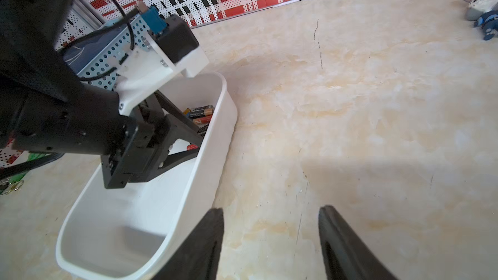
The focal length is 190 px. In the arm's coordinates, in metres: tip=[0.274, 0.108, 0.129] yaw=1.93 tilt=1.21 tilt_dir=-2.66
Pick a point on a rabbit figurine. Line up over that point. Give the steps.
Rabbit figurine: pixel (485, 10)
Going straight down, the gripper lands at: (308, 256)
Offset right in the image ≈ 0.277 m
Offset up in the image ≈ 0.244 m
Image right, in the arm's axes = (cos(yaw), sin(yaw)) = (cos(1.93), sin(1.93)) = (-0.352, 0.936)
Image up, in the arm's axes = (-sin(yaw), cos(yaw)) = (-0.936, -0.352)
Move = offset right × image right + offset up × image up = 0.277 × (-0.352, 0.936) + 0.244 × (-0.936, -0.352) = (-0.326, 0.173) m
Goal = tip + move = (0.274, 0.108) + (-0.326, 0.173) = (-0.052, 0.281) m
Distance to move = √((-0.326)² + 0.173²) = 0.369 m
Lined up to begin with (within 0.02 m)? 0.369 ≥ 0.02, so no
